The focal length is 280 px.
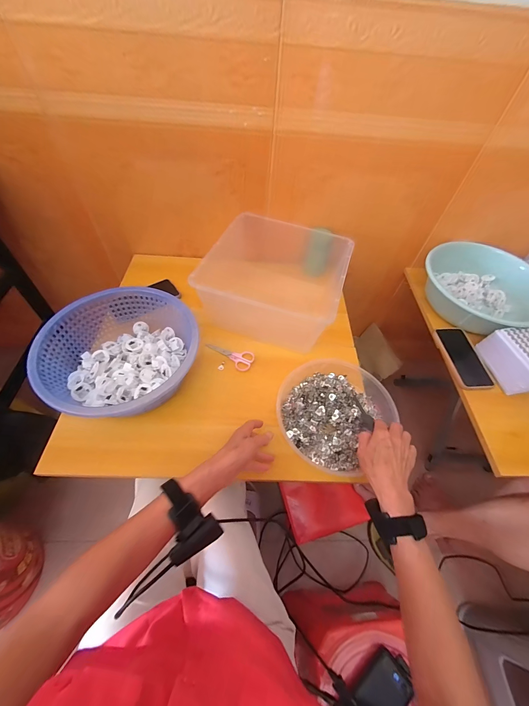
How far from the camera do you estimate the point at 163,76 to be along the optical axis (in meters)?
0.52

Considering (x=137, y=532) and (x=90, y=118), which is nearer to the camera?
(x=137, y=532)

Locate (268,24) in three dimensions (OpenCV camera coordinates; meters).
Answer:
(0.006, -0.540, 0.456)

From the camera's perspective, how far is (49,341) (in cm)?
50.2

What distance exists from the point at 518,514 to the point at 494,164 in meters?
0.73

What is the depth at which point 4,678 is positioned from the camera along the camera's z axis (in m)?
0.21

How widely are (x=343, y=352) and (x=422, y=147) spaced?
0.47 m

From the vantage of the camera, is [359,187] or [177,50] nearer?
[177,50]

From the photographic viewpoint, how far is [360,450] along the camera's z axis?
1.405ft

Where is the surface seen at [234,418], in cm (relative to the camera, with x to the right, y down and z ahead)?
(-6.1, 13.3, 56.7)

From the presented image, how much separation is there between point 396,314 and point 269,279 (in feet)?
1.93

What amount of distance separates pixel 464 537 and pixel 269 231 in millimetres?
865

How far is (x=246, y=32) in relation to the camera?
46.3 centimetres

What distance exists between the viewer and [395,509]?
0.36 m

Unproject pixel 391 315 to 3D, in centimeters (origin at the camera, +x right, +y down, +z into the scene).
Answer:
(48.5, -14.5, 105.8)

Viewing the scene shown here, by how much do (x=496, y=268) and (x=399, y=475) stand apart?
690mm

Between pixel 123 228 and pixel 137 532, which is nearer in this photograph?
pixel 137 532

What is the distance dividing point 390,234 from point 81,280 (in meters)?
0.95

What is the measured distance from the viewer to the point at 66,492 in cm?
86.0

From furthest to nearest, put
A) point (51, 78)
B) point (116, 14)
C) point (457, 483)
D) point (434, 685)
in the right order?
1. point (457, 483)
2. point (51, 78)
3. point (116, 14)
4. point (434, 685)

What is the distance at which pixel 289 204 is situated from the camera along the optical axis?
697 mm

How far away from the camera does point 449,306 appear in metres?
0.71

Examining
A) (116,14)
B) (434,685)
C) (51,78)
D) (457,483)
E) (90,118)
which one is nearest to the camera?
(434,685)
